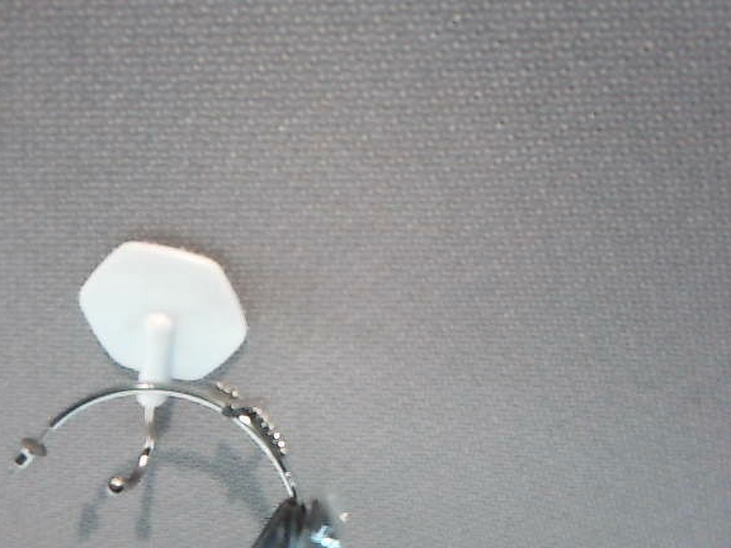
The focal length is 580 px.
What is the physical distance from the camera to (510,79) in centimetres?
8.8

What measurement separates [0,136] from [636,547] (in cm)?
15.7

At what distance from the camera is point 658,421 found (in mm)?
118

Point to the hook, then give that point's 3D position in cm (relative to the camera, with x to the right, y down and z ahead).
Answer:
(163,311), at (-3.7, 0.7, 10.7)

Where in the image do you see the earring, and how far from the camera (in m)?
(248,415), 0.122 m

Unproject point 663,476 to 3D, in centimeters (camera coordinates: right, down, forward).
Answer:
(6.4, 4.4, 12.5)

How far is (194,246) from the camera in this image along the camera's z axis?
0.103m

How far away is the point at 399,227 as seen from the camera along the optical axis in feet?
0.328

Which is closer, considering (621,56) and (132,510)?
(621,56)

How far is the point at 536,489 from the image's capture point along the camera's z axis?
0.129 m

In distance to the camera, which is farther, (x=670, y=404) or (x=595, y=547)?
(x=595, y=547)

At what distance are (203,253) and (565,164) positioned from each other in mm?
64

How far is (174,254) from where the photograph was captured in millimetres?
101

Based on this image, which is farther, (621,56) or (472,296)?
(472,296)

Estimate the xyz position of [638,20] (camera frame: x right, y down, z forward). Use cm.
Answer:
(3.9, -3.6, 8.3)

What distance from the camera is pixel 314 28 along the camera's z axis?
0.085 metres

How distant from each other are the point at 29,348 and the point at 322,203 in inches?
2.68

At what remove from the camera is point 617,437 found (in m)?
0.120
